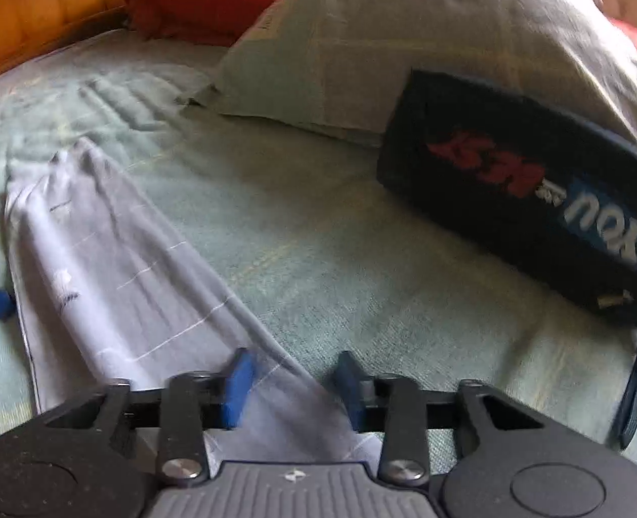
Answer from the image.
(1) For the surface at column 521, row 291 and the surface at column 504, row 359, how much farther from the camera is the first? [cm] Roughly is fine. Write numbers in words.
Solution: Three centimetres
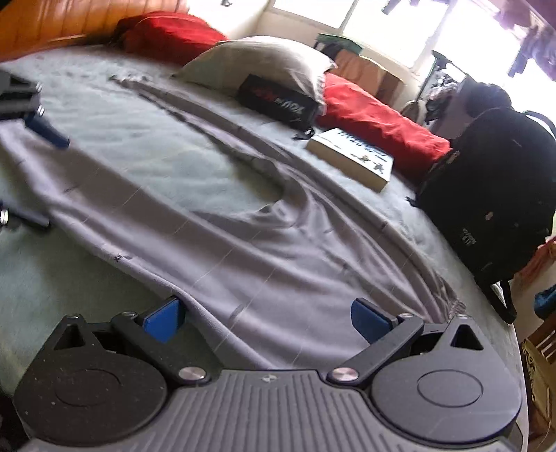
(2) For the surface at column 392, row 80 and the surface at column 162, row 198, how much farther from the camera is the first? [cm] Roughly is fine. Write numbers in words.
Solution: One hundred nineteen centimetres
